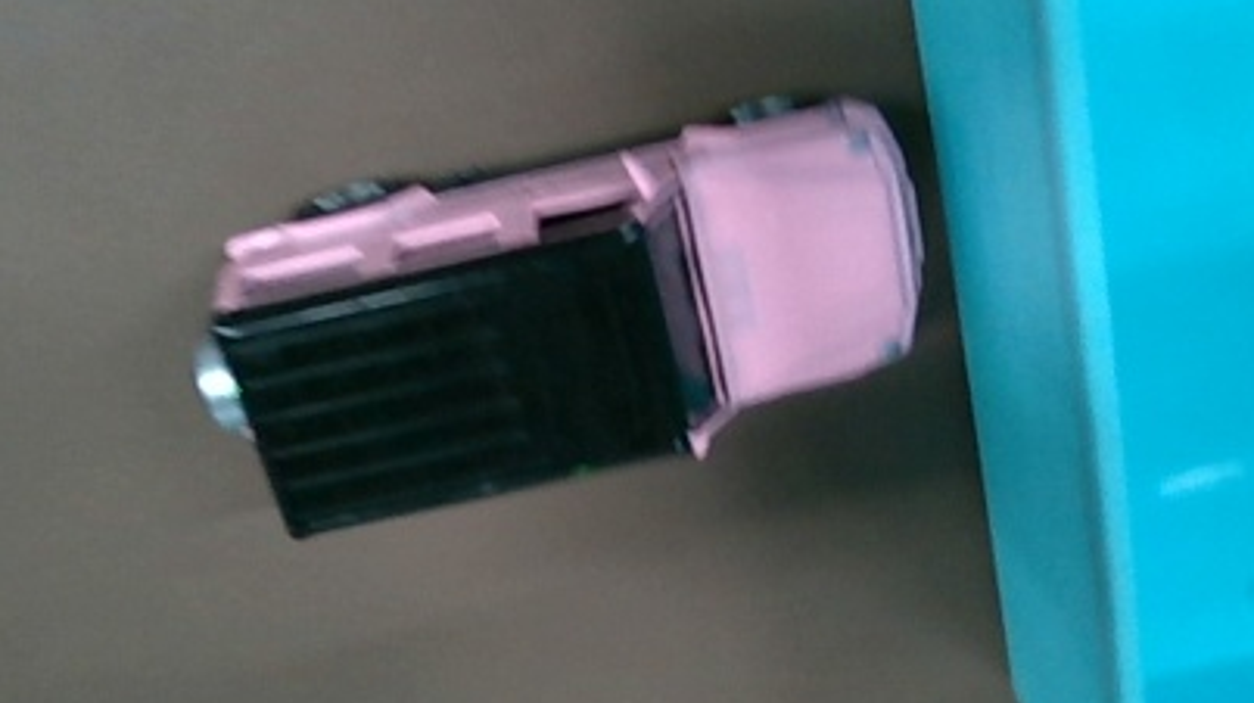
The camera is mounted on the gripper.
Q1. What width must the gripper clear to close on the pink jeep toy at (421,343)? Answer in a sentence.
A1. The estimated width of the pink jeep toy at (421,343) is 0.055 meters.

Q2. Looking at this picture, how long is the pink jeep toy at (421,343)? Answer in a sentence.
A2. Along its longest axis, the pink jeep toy at (421,343) measures 0.130 meters.

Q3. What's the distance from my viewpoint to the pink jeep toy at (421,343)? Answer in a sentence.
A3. The camera sees the pink jeep toy at (421,343) at a depth of 0.200 meters.

